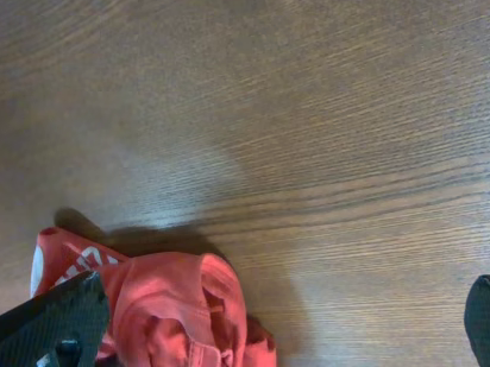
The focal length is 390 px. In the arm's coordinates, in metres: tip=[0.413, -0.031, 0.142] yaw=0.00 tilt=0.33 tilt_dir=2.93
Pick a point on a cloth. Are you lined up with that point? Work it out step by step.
Cloth: at (180, 324)
Going straight down, the gripper lands at: (370, 125)
Gap right in the image ≈ -0.118 m
Gap up in the image ≈ -0.148 m
Image right, in the arm's axes = (cos(yaw), sin(yaw)) = (cos(0.00), sin(0.00)) = (1.000, 0.000)
Image up, in the arm's axes = (-sin(yaw), cos(yaw)) = (0.000, 1.000)
Move = gap right × image right + gap up × image up = -0.118 × (1.000, 0.000) + (-0.148) × (0.000, 1.000) = (-0.118, -0.148) m
New position = tip + move = (0.413, -0.031) + (-0.118, -0.148) = (0.295, -0.179) m
Distance to move = √((-0.118)² + (-0.148)²) = 0.189 m
Lined up (within 0.02 m)? 0.189 ≥ 0.02, so no
